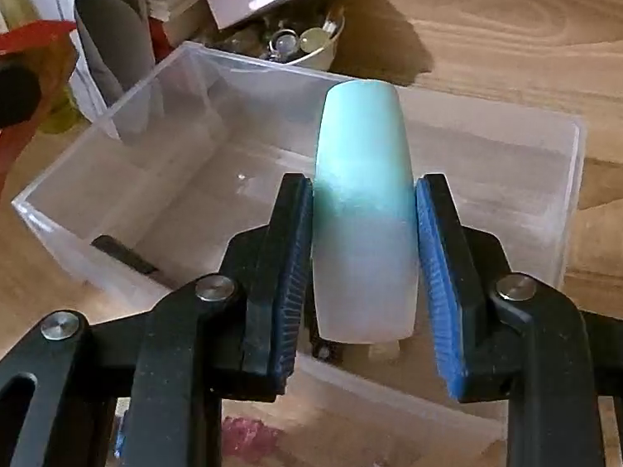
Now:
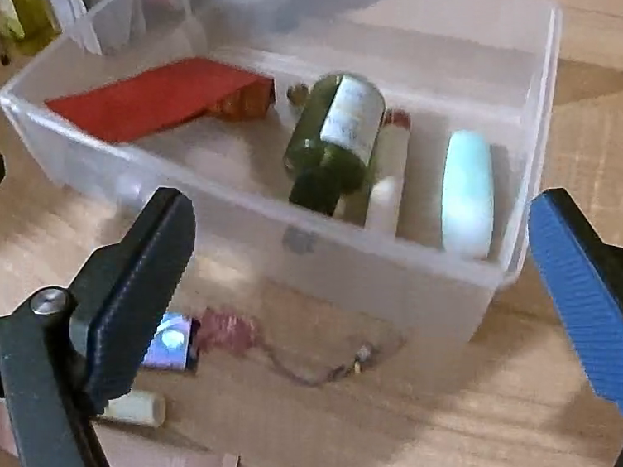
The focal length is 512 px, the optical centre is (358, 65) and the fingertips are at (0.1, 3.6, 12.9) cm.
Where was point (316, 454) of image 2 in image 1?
out of view
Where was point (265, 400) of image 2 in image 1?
out of view
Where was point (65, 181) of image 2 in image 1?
[85, 277]
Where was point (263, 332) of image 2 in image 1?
[279, 443]
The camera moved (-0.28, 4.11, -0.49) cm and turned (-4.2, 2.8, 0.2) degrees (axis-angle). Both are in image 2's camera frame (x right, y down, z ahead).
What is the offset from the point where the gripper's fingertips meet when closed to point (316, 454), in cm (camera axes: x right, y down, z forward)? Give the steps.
Match in image 1: out of view, so can't triangulate
Depth by eye ≈ 15.6 cm
Right of the camera ≈ -1.6 cm
Down from the camera ≈ 15.1 cm
From the fingertips = (right, down, depth) − fingertips = (-1.6, 15.1, 15.6) − (0.1, 3.6, 12.9) = (-1.7, 11.5, 2.7) cm
Would the fingertips close on that exact spot? no
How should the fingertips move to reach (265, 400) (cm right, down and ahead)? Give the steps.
Match in image 1: out of view, so can't triangulate
Depth by eye ≈ 17.5 cm
Right of the camera ≈ -3.8 cm
Down from the camera ≈ 13.7 cm
From the fingertips = (right, down, depth) − fingertips = (-3.8, 13.7, 17.5) − (0.1, 3.6, 12.9) = (-3.9, 10.1, 4.6) cm
Would the fingertips close on that exact spot? no
